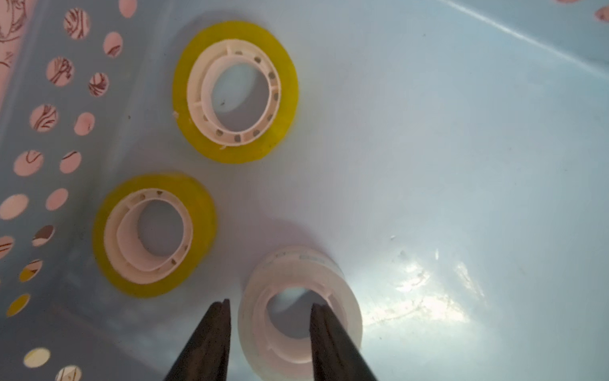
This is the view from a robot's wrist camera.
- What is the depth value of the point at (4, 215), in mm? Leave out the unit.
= 75
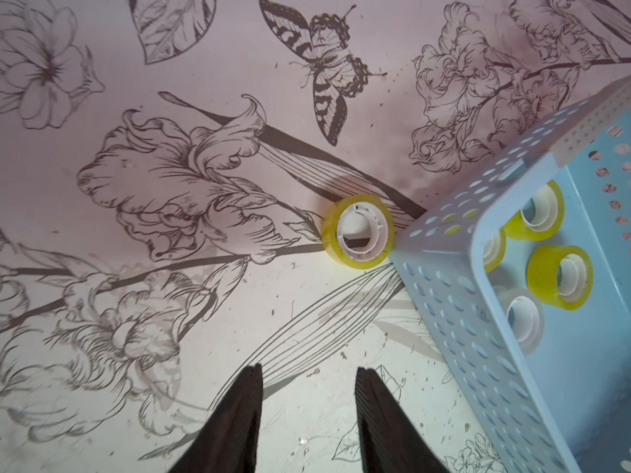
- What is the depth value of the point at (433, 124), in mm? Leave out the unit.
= 204
